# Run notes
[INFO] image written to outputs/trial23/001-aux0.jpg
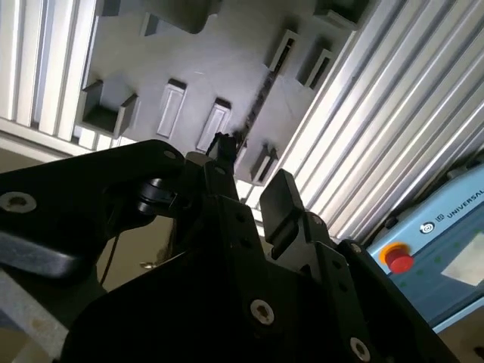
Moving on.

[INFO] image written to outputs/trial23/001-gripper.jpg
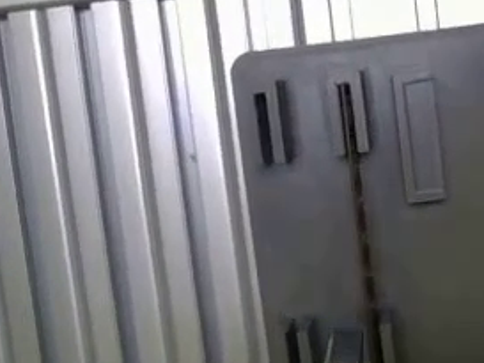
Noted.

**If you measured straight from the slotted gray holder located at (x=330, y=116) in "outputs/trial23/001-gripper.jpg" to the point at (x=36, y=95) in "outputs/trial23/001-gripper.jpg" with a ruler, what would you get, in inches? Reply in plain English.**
My estimate is 5.7in.

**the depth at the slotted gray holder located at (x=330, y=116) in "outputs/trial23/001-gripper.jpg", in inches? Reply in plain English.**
I'd say 11.6in.

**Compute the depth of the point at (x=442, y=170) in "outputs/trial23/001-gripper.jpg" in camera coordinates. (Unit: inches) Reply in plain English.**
It's about 11.9in away.

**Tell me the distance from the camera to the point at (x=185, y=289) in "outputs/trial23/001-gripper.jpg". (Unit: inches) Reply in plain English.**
It's about 13.7in away.

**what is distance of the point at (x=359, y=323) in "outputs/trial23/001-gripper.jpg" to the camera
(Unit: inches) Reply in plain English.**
Maybe 12.6in.

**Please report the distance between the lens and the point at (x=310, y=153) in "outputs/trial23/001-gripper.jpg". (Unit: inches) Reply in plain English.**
Somewhere near 12.5in.

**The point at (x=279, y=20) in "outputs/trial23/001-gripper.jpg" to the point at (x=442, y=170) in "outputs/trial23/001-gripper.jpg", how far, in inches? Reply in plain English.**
Around 4.0in, point to point.

